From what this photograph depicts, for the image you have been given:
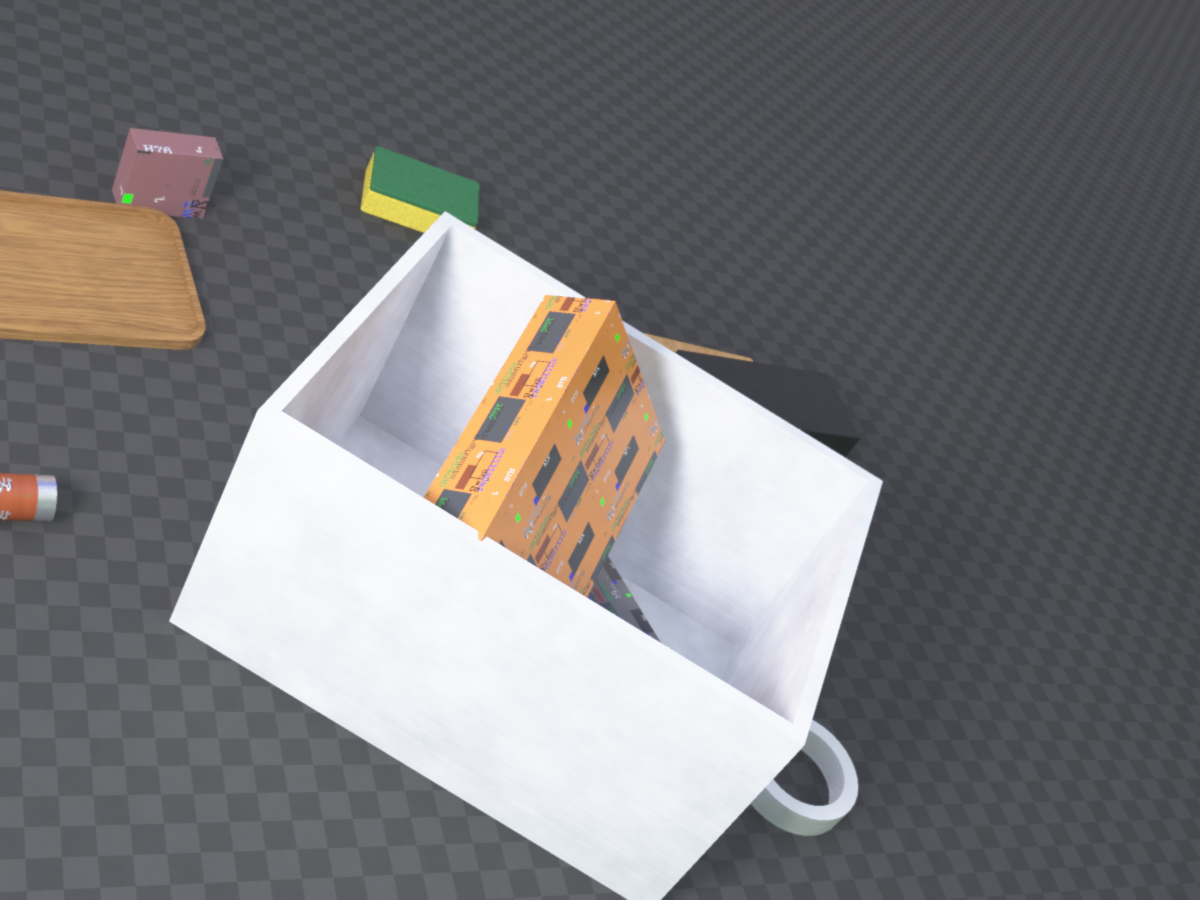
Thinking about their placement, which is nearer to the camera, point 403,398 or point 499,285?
point 499,285

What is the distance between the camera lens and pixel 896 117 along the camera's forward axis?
2.250 metres

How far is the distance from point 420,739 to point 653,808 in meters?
0.171

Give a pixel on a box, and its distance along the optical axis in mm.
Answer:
(556,443), 1027 mm

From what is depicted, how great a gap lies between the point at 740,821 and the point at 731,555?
0.709 feet

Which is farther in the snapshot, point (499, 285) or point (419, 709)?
point (499, 285)

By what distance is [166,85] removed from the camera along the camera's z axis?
1.521 metres

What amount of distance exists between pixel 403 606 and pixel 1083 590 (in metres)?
0.887

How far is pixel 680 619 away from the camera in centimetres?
131.4

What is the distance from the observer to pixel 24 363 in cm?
119.3

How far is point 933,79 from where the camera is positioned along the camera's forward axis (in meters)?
2.415

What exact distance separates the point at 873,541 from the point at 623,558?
326 millimetres

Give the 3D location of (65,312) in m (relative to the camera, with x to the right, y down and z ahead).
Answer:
(-0.434, -0.112, 1.245)

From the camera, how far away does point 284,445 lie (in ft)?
3.150

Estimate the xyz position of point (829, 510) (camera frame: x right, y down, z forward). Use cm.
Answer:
(18.2, 4.8, 121.4)

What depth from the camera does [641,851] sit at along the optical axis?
3.487 feet

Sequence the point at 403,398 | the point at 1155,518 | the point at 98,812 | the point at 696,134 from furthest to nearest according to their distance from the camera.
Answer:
1. the point at 696,134
2. the point at 1155,518
3. the point at 403,398
4. the point at 98,812

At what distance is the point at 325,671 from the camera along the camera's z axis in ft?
3.491
